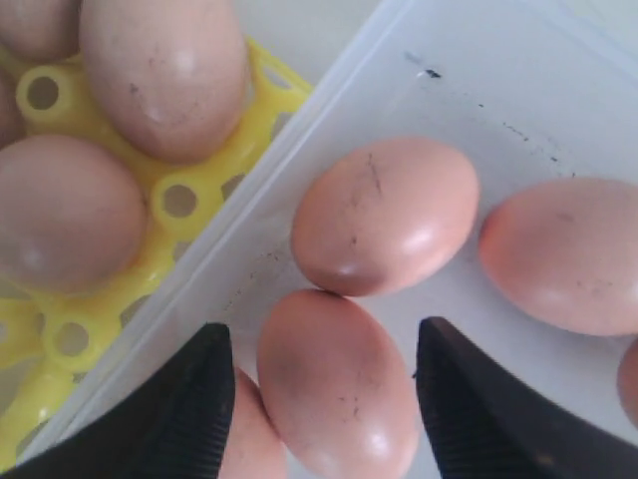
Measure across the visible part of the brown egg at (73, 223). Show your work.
Physical size ≈ 4.0 cm
Opposite edges: (73, 138), (73, 291)
Apparent size = 291 − 138 = 153 px
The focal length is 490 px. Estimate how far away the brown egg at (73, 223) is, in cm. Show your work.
Distance from the camera = focal length × physical size / apparent size = 490 × 4.0 / 153 = 12.8 cm
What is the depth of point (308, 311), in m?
0.134
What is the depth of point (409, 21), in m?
0.177
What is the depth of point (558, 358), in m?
0.166
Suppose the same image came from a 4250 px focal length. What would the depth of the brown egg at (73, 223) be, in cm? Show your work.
Distance from the camera = focal length × physical size / apparent size = 4250 × 4.0 / 153 = 111.1 cm
